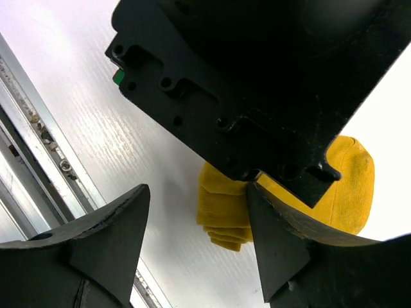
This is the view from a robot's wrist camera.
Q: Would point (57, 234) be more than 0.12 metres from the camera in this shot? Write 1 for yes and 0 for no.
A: 0
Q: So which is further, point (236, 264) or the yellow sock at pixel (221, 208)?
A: Point (236, 264).
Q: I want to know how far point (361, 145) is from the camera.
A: 0.176 metres.
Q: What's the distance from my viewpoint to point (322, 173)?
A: 0.061 metres.
